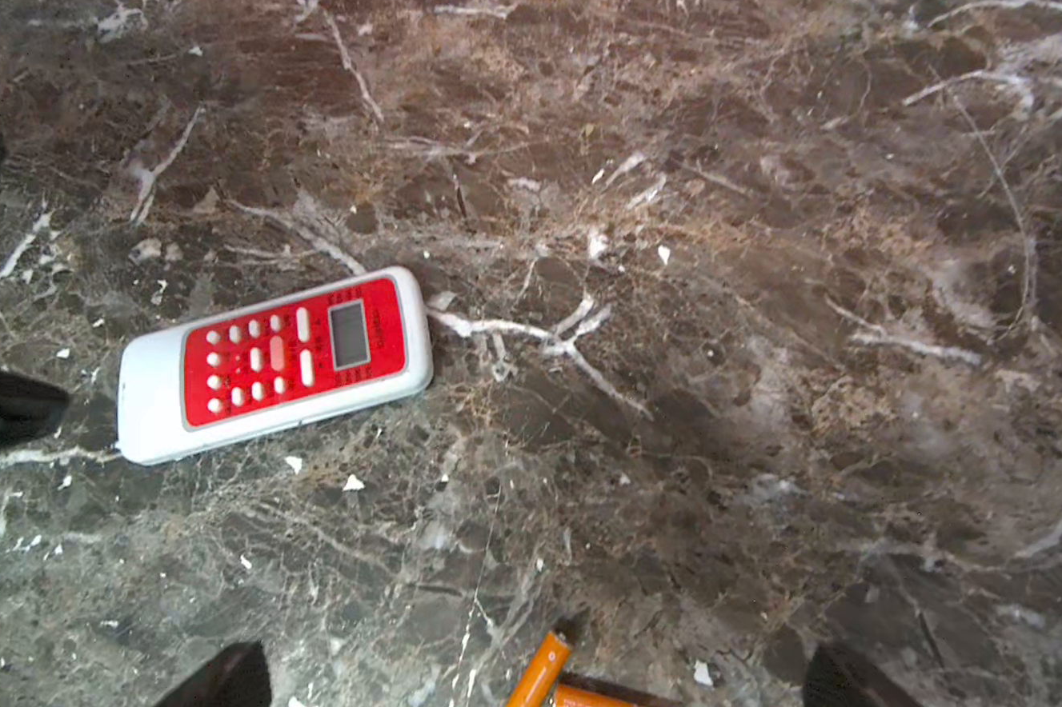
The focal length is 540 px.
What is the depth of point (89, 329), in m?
0.26
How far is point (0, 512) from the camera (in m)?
0.24
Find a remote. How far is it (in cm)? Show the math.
Pixel: (285, 363)
Opposite edges: (118, 408), (427, 324)
Size in pixels = √((427 - 118)² + (408 - 324)²) = 320 px
Actual size ≈ 13.6 cm
Distance = focal length × actual size / size in pixels = 540 × 13.6 / 320 = 22.9 cm
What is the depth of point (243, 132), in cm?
28.9
